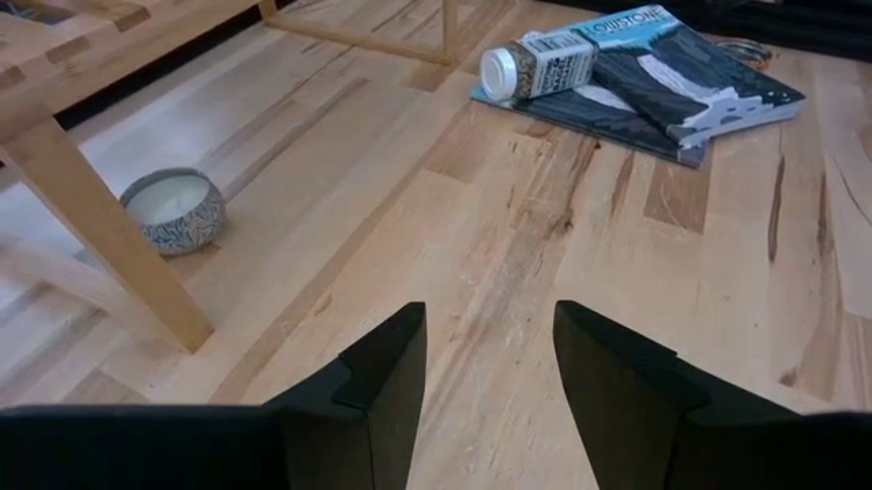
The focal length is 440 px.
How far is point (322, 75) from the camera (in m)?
0.465
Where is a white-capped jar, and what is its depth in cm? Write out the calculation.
Location: (540, 66)
Endpoints: (481, 77), (597, 50)
Size in pixels = sqrt((597 - 481)**2 + (77 - 50)**2) = 119 px
Real size ~ 11.0 cm
Distance = focal length * real size / size in pixels = 440 * 11.0 / 119 = 40.7 cm
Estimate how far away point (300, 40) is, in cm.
51.7
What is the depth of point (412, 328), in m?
0.090
